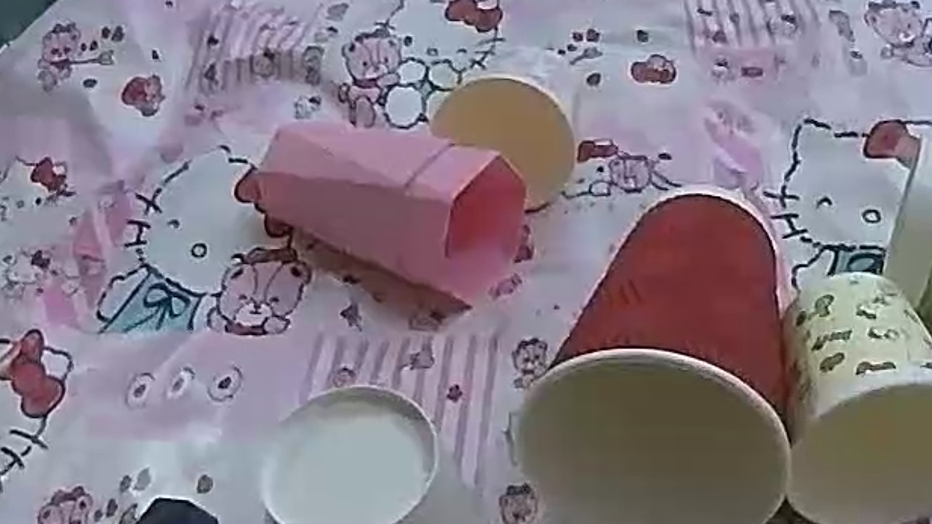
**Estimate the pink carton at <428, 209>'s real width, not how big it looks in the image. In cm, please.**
It's about 6.1 cm across.

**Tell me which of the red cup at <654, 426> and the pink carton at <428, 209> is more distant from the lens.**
I'd go with the pink carton.

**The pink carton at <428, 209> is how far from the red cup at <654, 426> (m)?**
Estimated: 0.149 m.

